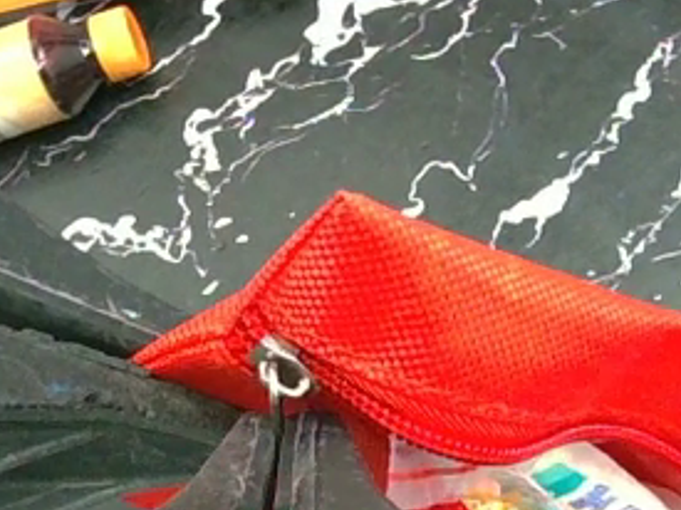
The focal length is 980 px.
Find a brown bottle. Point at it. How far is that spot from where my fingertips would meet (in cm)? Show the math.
Where the fingertips would meet: at (283, 428), depth ≈ 14.9 cm
Brown bottle: at (1, 85), depth ≈ 39.8 cm
Ahead = object depth − fingertip depth = 39.8 − 14.9 = 24.9 cm
Right of the fingertips ≈ -12.9 cm
Down from the fingertips ≈ -11.2 cm
Total distance = √(ahead² + right² + down²) = √(24.9² + (-12.9)² + (-11.2)²) = 30.2 cm
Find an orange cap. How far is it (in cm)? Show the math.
Position in the image: (117, 35)
Edge pixels: (108, 11), (130, 77)
Apparent size = √((130 − 108)² + (77 − 11)²) = 70 px
True size ≈ 2.8 cm
Depth = focal length × true size ÷ apparent size = 980 × 2.8 ÷ 70 = 39.2 cm
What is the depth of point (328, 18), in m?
0.42
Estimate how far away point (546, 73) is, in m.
0.39
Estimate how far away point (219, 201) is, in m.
0.40
